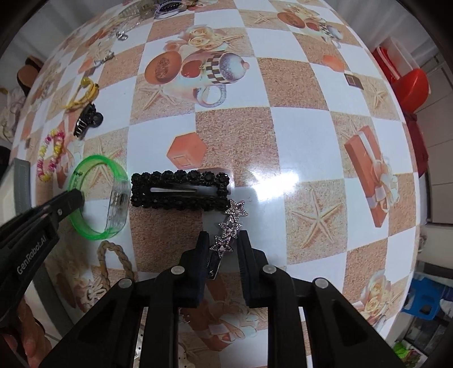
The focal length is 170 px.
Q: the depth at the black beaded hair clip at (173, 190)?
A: 0.125 meters from the camera.
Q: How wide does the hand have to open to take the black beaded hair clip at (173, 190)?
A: About 0.029 meters.
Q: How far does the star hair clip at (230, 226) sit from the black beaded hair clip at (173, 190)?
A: Looks like 0.049 meters.
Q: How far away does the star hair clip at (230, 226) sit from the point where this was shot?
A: About 0.125 meters from the camera.
